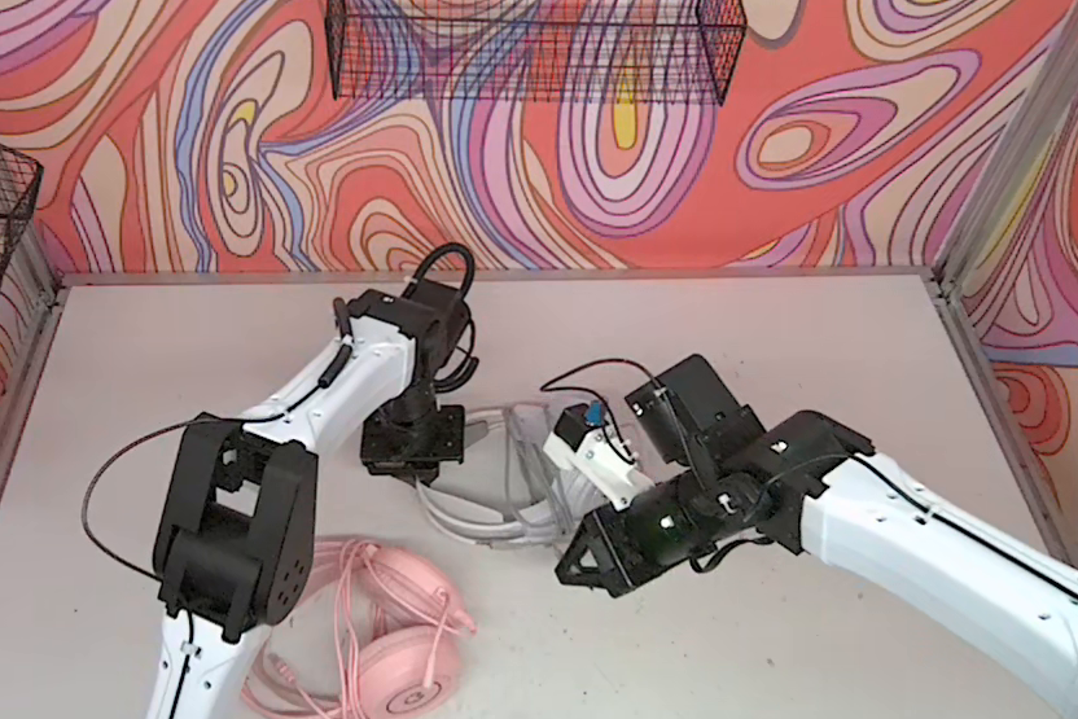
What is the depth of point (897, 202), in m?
1.215
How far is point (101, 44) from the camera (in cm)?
103.4
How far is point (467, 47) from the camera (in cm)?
105.1
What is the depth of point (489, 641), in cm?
92.4
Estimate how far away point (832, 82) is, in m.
1.091
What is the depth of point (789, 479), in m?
0.577
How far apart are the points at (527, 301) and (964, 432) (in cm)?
54.5
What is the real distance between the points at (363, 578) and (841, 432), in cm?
46.0
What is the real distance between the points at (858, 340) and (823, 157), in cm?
23.1
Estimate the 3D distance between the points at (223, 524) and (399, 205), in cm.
65.6
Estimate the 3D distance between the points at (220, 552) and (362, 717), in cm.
27.4
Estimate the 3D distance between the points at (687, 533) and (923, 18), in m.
0.696
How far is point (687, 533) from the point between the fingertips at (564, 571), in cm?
14.5
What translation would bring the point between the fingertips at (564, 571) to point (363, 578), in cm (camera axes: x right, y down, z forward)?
-17.8, 2.3, 7.7
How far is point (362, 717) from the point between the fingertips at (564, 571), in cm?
21.5
